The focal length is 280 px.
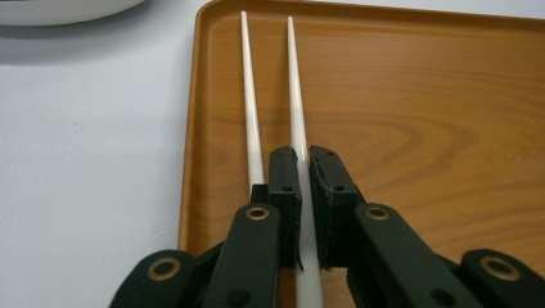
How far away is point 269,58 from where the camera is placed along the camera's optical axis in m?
0.179

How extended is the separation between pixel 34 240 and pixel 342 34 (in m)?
0.214

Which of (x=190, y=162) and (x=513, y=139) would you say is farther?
(x=513, y=139)

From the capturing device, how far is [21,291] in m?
0.090

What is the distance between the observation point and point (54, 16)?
0.147 metres

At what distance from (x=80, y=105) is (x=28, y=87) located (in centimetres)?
3.0

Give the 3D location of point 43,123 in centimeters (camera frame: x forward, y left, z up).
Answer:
(13.0, 10.8, 1.4)

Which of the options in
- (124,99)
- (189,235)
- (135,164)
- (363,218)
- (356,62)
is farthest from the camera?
(356,62)

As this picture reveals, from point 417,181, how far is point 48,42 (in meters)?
0.220

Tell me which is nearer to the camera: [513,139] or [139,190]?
[139,190]

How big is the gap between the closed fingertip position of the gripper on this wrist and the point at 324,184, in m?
0.032

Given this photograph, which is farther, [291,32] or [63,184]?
[291,32]

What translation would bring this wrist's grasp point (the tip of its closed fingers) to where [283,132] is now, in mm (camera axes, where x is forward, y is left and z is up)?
(27, 4, 18)

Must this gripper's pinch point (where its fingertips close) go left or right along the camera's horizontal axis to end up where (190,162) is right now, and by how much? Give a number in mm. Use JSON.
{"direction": "left", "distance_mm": 42}

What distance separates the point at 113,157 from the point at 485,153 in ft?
0.626

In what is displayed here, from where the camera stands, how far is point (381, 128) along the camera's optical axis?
153 mm

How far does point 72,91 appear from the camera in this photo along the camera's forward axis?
0.473 ft

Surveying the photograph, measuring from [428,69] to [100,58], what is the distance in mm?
213

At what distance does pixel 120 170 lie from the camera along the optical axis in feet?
0.397

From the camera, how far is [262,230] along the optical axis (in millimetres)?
65

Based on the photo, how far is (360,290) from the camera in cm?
6.9

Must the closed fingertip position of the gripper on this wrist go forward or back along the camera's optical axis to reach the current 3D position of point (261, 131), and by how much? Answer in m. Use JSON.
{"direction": "forward", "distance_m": 0.028}

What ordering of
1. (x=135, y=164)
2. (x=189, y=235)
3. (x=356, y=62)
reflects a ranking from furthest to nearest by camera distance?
1. (x=356, y=62)
2. (x=135, y=164)
3. (x=189, y=235)

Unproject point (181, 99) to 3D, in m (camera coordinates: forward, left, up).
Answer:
(0.151, 0.049, 0.030)

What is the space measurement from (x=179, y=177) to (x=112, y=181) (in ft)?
0.089

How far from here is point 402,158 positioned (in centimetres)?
14.3

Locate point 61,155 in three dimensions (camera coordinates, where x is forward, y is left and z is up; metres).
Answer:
(0.121, 0.093, -0.001)
